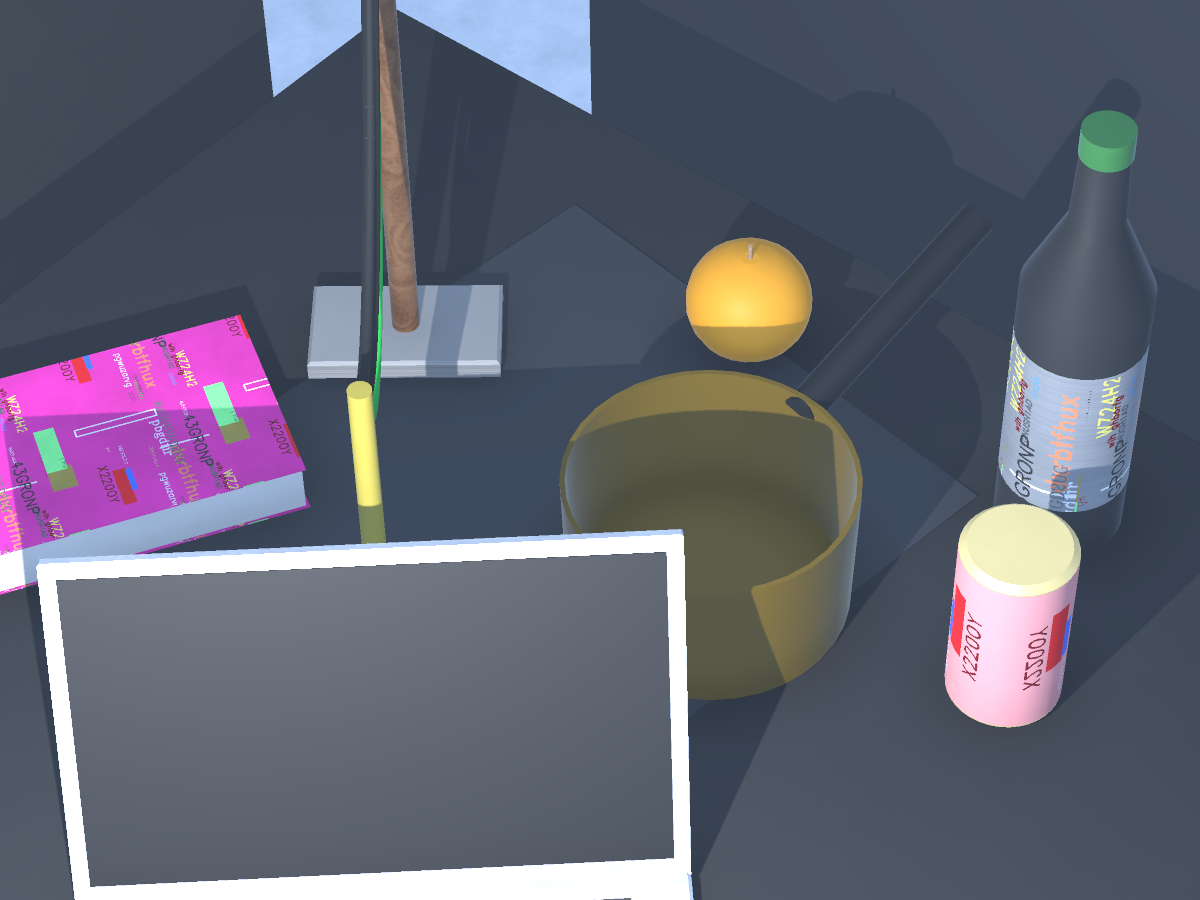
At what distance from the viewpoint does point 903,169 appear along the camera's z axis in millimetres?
2370

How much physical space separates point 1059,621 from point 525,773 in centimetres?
30.3

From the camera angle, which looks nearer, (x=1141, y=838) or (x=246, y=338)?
(x=1141, y=838)

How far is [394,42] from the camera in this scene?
1.861 m

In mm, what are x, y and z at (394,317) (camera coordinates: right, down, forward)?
(-127, -82, 2023)

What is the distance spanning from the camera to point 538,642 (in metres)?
1.694

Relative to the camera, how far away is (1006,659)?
1.787 meters

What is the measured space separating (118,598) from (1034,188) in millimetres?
865

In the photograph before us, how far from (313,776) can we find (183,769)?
68 mm

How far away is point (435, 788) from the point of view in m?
1.728

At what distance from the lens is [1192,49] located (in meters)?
2.110

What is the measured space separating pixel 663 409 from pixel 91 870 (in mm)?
427

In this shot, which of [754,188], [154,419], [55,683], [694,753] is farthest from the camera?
[754,188]

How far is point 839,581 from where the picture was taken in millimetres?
1833

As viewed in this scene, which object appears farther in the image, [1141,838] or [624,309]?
[624,309]

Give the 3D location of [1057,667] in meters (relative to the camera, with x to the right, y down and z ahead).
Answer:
(0.253, 0.120, 1.810)

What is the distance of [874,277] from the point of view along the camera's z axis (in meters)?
2.081

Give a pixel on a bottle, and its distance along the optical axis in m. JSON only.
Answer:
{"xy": [1080, 348], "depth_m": 1.793}
